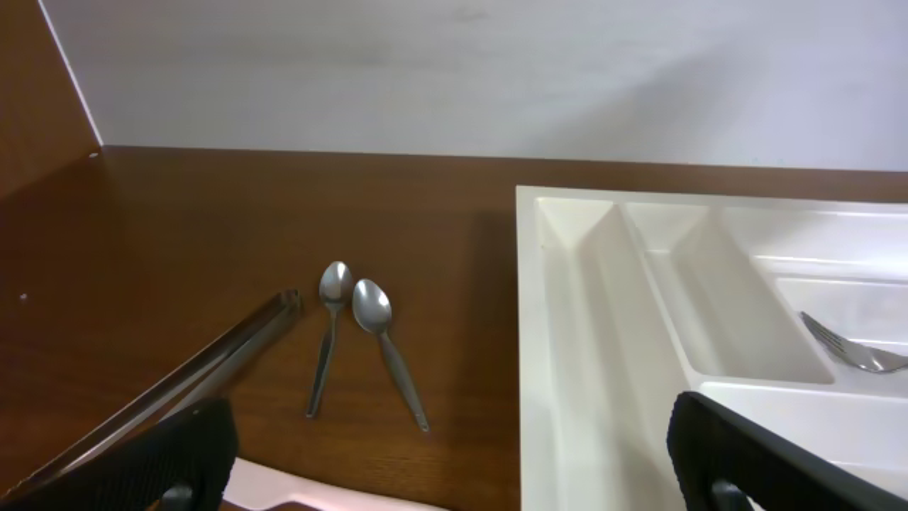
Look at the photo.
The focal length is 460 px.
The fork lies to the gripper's right.
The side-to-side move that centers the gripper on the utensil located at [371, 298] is 6.4 cm left.
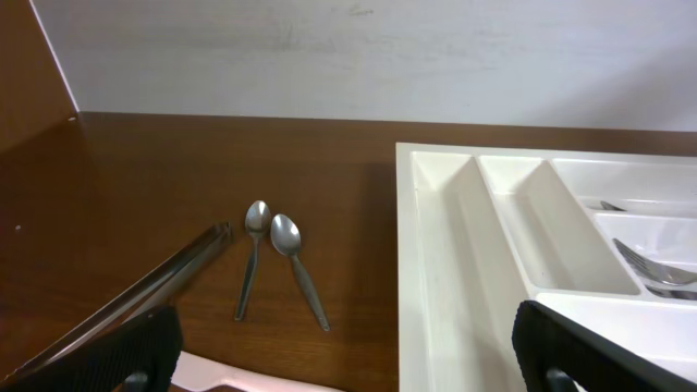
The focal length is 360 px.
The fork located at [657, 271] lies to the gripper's right.
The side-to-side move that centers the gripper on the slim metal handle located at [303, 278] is 4.2 cm left.
